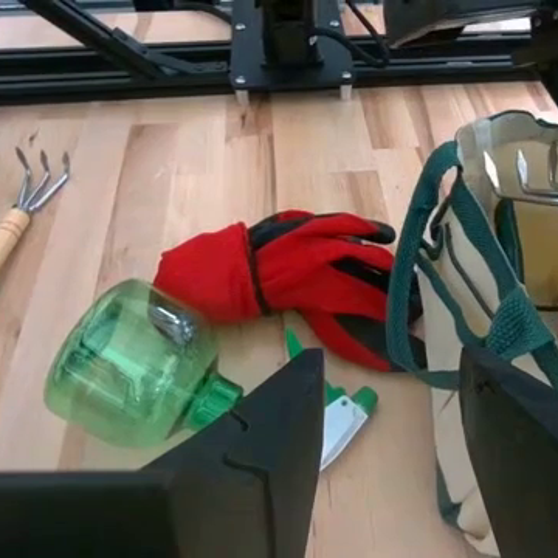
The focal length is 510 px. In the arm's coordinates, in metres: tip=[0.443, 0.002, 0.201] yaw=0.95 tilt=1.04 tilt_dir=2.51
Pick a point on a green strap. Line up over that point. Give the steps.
Green strap: at (399, 304)
Spot straight below the gripper: below the picture
Error right in the picture ~ 0.020 m
Error up in the picture ~ 0.105 m
Picture right, in the arm's axes = (cos(yaw), sin(yaw)) = (cos(0.95), sin(0.95)) = (0.582, 0.813)
Picture up, in the arm's axes = (-sin(yaw), cos(yaw)) = (-0.813, 0.582)
Move = error right * picture right + error up * picture up = 0.020 * (0.582, 0.813) + 0.105 * (-0.813, 0.582) = (-0.074, 0.077) m
Goal = tip + move = (0.443, 0.002) + (-0.074, 0.077) = (0.369, 0.079) m
Distance to move = sqrt((-0.074)**2 + 0.077**2) = 0.107 m
Lined up to begin with (within 0.02 m)? 0.107 >= 0.02, so no
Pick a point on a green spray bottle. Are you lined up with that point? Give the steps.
Green spray bottle: at (137, 365)
Spot straight below the gripper: below the picture
Error right in the picture ~ -0.117 m
Error up in the picture ~ 0.076 m
Picture right, in the arm's axes = (cos(yaw), sin(yaw)) = (cos(0.95), sin(0.95)) = (0.582, 0.813)
Picture up, in the arm's axes = (-sin(yaw), cos(yaw)) = (-0.813, 0.582)
Move = error right * picture right + error up * picture up = -0.117 * (0.582, 0.813) + 0.076 * (-0.813, 0.582) = (-0.130, -0.051) m
Goal = tip + move = (0.443, 0.002) + (-0.130, -0.051) = (0.313, -0.049) m
Distance to move = sqrt((-0.130)**2 + (-0.051)**2) = 0.140 m
Lined up (within 0.02 m)? 0.140 >= 0.02, so no
